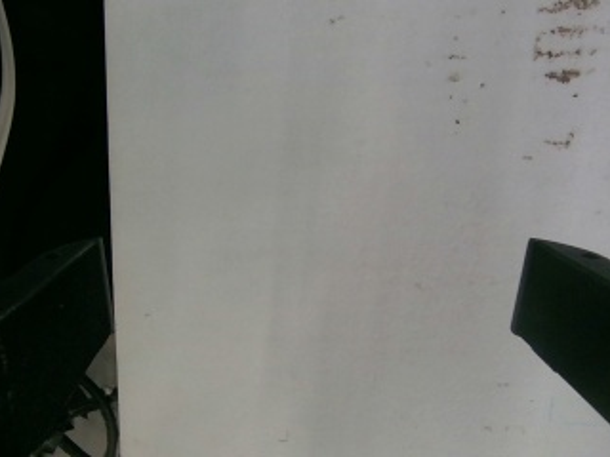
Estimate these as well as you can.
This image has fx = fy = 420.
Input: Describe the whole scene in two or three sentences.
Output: A camera looks at a plain, pale surface that fills most of the view, with some brownish marks toward the upper right. Two dark gripper fingers reach in from the left and right sides. Along the left edge there is a dark area, with some black cables near the bottom corner.
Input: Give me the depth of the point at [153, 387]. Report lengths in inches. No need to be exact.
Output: 9 inches.
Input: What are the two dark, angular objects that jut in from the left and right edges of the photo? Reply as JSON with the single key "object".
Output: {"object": "gripper fingers"}
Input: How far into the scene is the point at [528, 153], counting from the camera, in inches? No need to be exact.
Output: 9 inches.
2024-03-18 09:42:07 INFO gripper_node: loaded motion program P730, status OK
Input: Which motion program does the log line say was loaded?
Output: Program P730
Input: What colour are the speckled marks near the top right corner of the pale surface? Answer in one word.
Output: Brown
